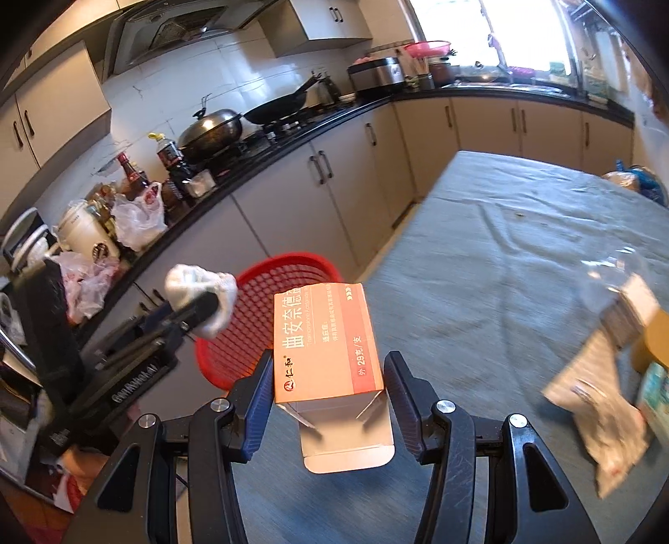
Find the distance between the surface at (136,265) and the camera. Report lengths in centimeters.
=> Relative to the camera, the surface at (136,265) sits at a depth of 53.8cm.
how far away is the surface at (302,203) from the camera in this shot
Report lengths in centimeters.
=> Looking through the camera, the surface at (302,203) is about 92.6cm away.
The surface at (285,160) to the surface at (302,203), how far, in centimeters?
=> distance from the surface at (285,160) to the surface at (302,203) is roughly 17.7cm
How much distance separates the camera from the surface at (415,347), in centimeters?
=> From the viewpoint of this photo, the surface at (415,347) is 20.4cm away.
